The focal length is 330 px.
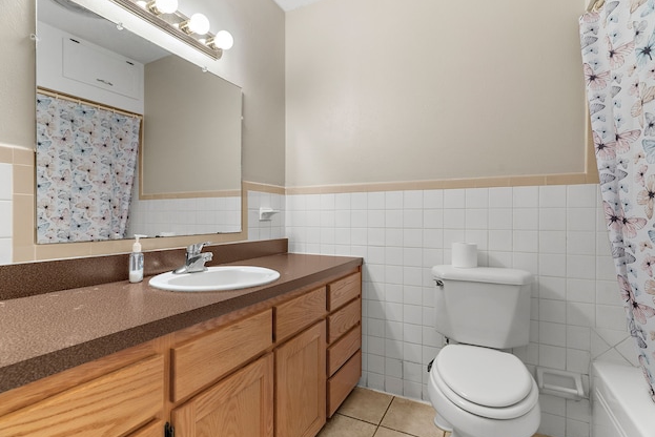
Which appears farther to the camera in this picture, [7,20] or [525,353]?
[525,353]

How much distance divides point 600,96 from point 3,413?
2111 millimetres

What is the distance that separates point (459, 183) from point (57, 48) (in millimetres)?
1812

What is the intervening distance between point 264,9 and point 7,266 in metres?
1.93

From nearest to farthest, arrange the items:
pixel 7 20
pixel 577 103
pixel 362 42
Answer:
pixel 7 20 < pixel 577 103 < pixel 362 42

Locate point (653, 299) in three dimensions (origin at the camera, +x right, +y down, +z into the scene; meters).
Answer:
(1.03, 0.26, 1.04)

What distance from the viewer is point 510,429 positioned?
3.48 ft

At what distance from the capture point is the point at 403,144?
1.94 metres

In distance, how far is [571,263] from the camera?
158 centimetres

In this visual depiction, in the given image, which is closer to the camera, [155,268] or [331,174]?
[155,268]

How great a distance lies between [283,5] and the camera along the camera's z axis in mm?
2244

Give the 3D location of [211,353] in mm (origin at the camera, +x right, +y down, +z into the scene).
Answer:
(-325, 379, 922)

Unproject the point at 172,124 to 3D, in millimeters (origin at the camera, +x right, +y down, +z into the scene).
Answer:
(-703, -428, 1498)

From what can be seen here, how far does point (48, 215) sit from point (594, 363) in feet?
7.52

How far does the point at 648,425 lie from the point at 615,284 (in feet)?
2.16

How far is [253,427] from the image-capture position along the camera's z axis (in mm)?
1094

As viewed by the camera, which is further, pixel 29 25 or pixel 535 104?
pixel 535 104

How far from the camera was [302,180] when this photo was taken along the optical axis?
2.24 m

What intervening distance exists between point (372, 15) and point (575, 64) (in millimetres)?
1134

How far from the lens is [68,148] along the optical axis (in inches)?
44.7

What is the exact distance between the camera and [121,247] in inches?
50.8

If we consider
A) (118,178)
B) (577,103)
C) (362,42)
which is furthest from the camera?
(362,42)

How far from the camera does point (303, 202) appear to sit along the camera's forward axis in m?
2.23
